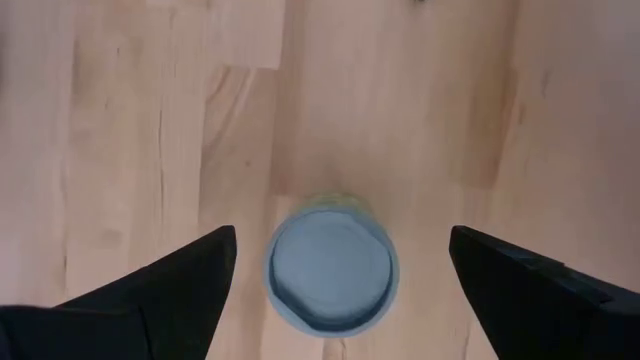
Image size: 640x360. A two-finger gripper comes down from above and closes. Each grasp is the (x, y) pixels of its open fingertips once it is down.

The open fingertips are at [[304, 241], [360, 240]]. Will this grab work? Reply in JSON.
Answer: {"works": false, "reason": "too_narrow"}

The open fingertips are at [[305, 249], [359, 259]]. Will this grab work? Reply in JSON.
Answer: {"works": false, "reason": "too_narrow"}

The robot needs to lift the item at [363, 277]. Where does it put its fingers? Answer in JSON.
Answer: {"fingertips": [[256, 244], [410, 265]]}

